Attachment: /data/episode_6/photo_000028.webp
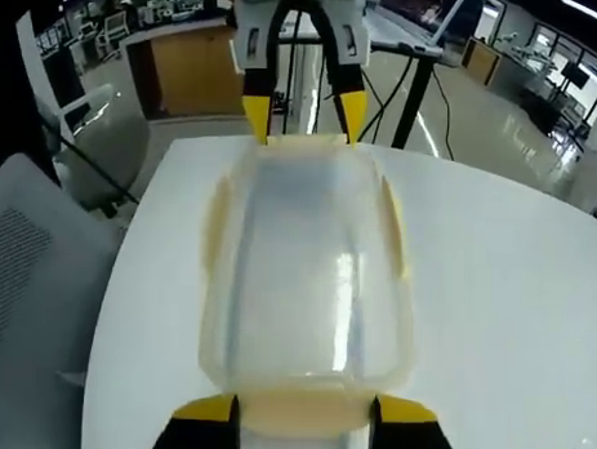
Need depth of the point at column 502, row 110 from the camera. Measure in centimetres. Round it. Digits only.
271
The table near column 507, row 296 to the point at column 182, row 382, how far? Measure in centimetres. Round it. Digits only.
35
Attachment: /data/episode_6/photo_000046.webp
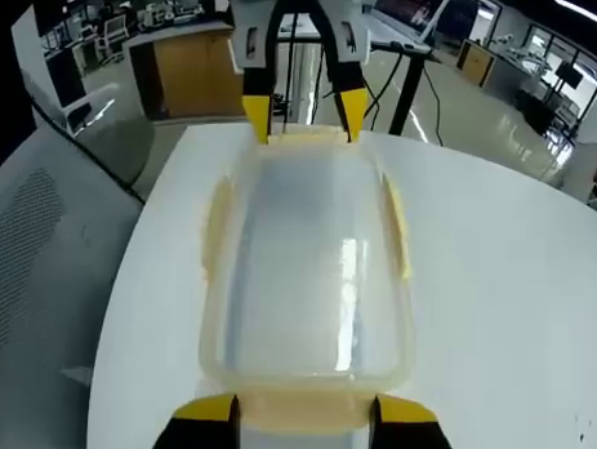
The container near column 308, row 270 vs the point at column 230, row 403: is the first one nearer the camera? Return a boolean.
false
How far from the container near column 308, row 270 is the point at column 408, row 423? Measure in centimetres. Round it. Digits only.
14
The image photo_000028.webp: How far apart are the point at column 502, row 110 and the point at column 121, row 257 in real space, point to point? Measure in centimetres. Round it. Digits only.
419
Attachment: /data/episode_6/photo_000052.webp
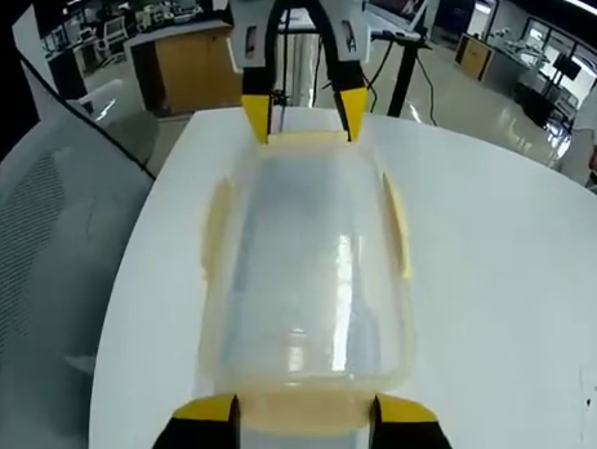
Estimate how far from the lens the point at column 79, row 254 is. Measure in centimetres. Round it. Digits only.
21
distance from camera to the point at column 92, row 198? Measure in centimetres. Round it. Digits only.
24
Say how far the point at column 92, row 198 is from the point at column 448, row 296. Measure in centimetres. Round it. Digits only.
39
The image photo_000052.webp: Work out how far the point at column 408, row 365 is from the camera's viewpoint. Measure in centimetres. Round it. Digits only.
19
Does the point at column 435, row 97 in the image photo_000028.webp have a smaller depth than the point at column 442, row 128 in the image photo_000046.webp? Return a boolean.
false
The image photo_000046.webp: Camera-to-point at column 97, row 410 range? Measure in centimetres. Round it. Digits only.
15
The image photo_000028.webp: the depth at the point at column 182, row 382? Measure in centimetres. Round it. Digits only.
18
